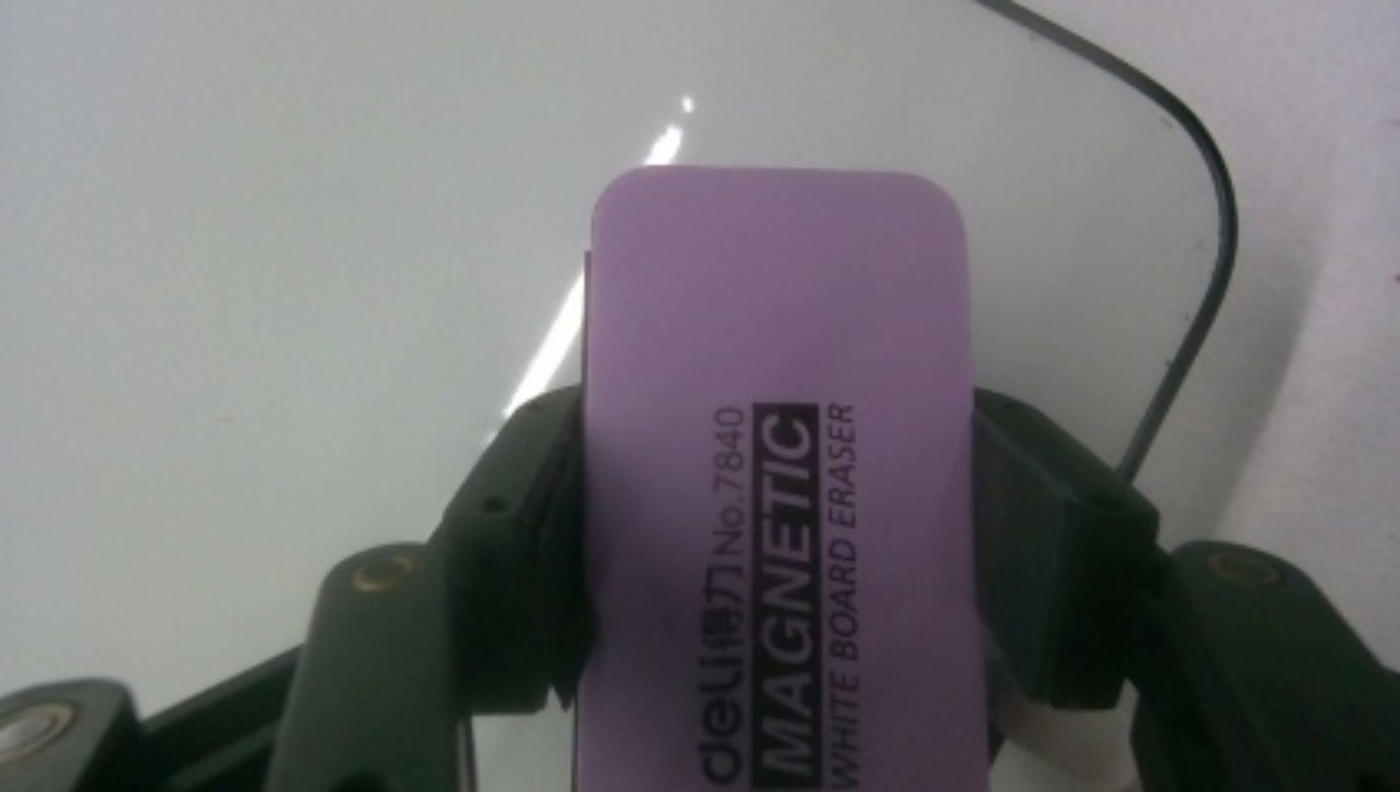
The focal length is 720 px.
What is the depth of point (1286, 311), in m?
0.139
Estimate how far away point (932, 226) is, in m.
0.085
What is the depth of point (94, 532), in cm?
16.8
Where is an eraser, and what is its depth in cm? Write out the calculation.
Position in the image: (784, 668)
Endpoints: (586, 480), (969, 480)
Apparent size = 969 - 586 = 383 px
Real size ≈ 4.3 cm
Distance from the camera = focal length × real size / apparent size = 720 × 4.3 / 383 = 8.1 cm
